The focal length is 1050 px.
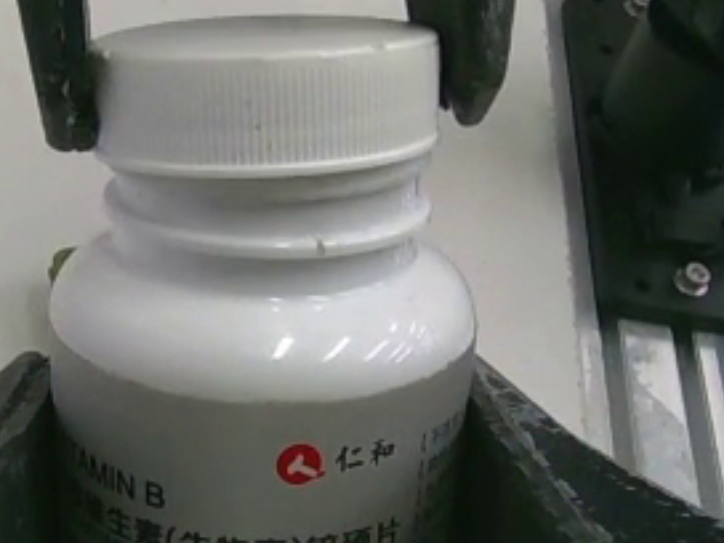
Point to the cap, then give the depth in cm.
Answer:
(267, 94), 9.8 cm

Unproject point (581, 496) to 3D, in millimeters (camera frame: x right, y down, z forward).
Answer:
(19, 20, 95)

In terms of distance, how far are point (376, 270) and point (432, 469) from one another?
2.4 centimetres

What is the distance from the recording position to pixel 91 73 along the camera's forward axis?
105mm

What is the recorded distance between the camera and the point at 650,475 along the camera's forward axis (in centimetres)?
37.3

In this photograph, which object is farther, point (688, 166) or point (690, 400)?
point (688, 166)

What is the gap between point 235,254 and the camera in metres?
0.10

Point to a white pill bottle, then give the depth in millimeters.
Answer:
[262,512], 107 millimeters

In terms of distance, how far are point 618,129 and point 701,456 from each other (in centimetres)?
14.2

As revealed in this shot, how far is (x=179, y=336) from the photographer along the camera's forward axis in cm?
10.4

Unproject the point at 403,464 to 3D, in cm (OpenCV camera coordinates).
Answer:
(0.4, 2.0, 11.2)

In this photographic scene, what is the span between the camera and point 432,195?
427mm

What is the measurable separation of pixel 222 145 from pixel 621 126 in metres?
0.37

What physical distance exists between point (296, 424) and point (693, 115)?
354 mm

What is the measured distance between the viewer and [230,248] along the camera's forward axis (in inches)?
4.03

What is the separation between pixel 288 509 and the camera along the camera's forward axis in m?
0.11

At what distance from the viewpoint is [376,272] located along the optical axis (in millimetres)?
111

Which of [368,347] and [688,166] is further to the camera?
[688,166]
